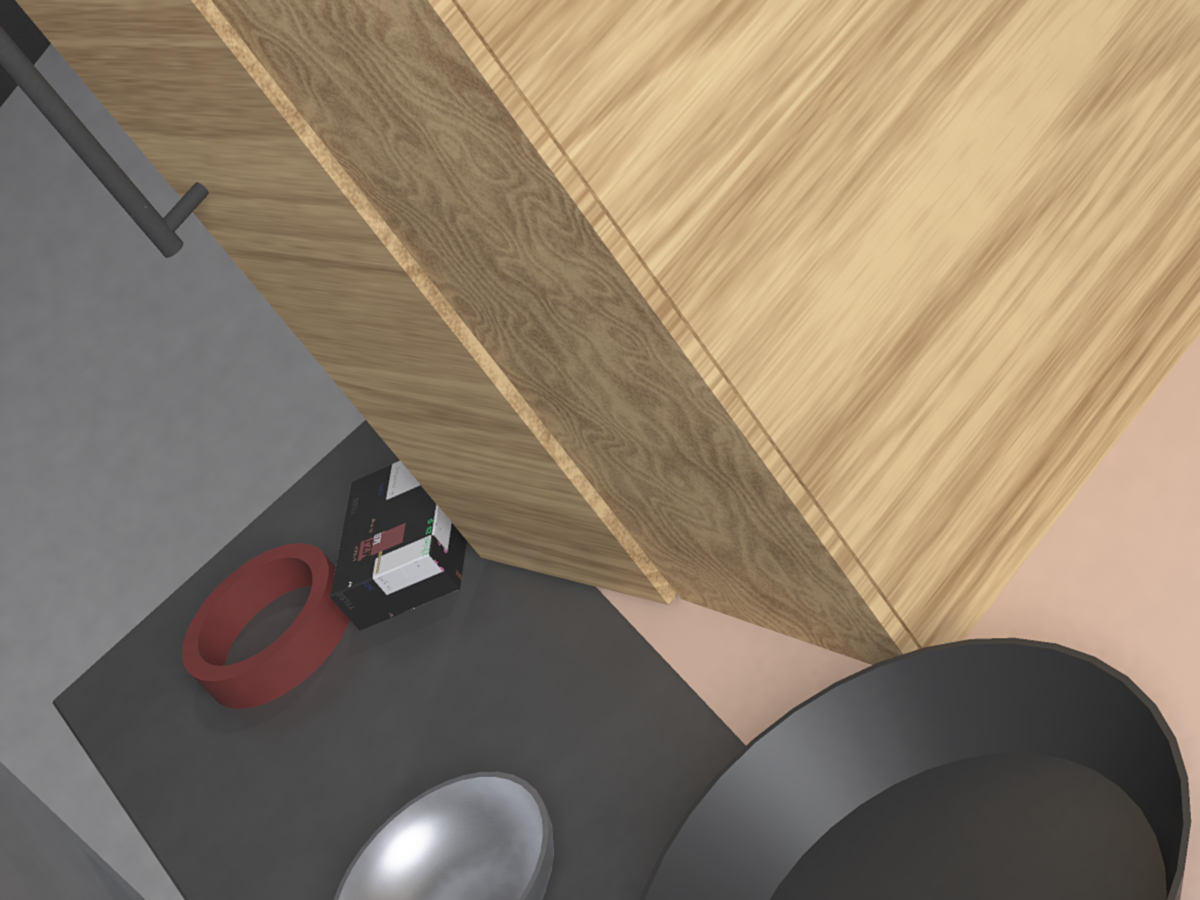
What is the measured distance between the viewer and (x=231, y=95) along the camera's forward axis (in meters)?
1.122

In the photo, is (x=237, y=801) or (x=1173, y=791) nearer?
(x=1173, y=791)

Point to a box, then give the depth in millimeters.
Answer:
(394, 549), 1395 millimeters

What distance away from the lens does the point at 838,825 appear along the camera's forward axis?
1107mm

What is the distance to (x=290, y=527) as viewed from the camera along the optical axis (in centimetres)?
152.8

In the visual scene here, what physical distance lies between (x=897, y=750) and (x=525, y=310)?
0.789ft

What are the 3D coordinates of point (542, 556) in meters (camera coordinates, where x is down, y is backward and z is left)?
(0.053, -1.333, 0.029)

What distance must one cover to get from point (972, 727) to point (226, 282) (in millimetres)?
2708

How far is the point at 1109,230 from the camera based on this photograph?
1.162m

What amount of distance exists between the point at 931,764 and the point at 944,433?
0.139m

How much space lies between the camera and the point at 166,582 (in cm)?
320.0

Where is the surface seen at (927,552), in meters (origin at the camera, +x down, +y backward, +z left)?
(0.044, -1.129, -0.139)

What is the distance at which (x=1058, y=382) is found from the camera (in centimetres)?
115.9

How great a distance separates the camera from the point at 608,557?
1.276 meters

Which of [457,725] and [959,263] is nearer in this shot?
[959,263]

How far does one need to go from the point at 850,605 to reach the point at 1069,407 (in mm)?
135

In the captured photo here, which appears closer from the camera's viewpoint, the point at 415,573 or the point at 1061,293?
the point at 1061,293

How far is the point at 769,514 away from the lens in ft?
3.646
